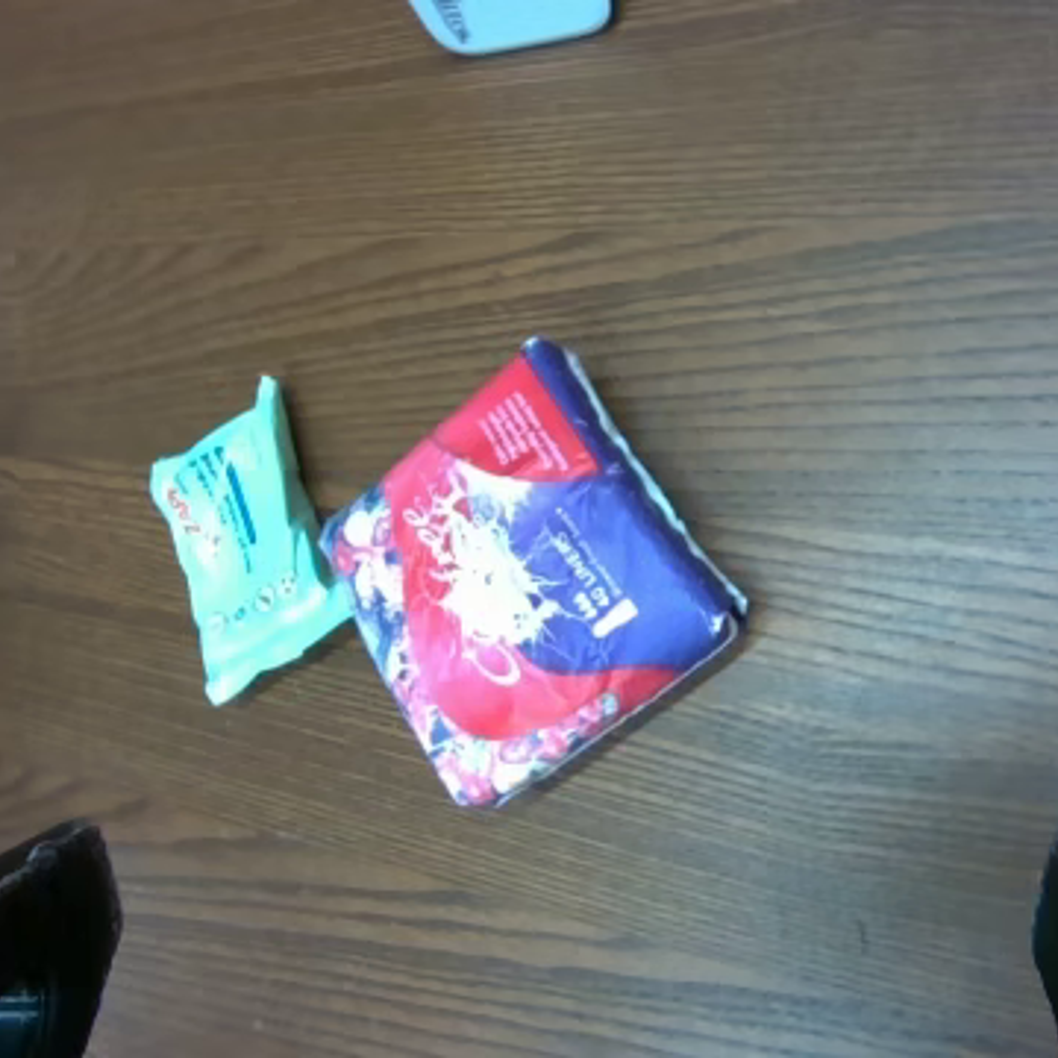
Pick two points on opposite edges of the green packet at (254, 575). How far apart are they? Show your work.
Physical size ≈ 11.2 cm
Edges: (208, 436), (283, 662)
Apparent size = √((283 - 208)² + (662 - 436)²) = 238 px
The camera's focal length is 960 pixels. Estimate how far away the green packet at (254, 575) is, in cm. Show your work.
Depth = focal length × physical size / apparent size = 960 × 11.2 / 238 = 45.2 cm
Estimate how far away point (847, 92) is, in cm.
37.9
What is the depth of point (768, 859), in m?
0.351
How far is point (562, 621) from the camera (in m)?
0.334
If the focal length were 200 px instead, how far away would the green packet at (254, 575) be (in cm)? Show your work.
Depth = focal length × physical size / apparent size = 200 × 11.2 / 238 = 9.4 cm
